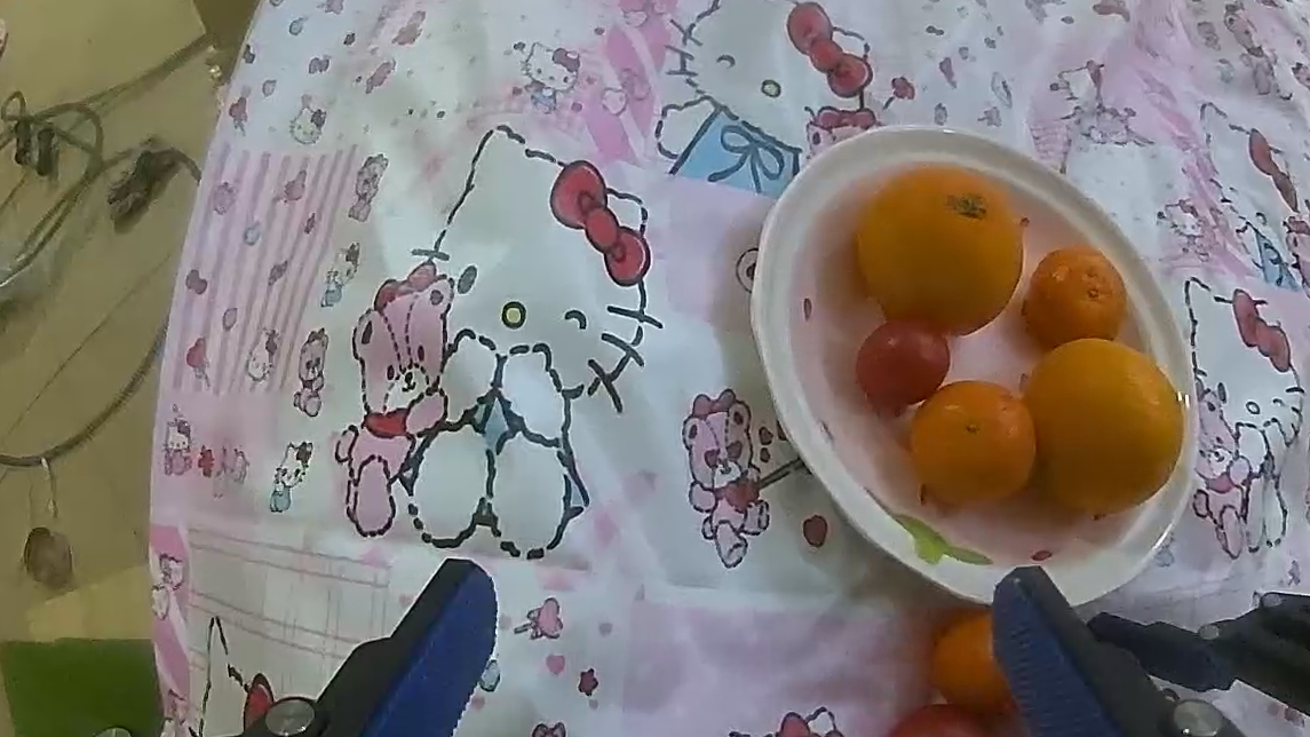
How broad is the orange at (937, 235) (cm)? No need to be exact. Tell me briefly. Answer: Somewhere near 6 cm.
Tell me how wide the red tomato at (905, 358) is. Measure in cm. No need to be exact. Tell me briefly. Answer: Maybe 3 cm.
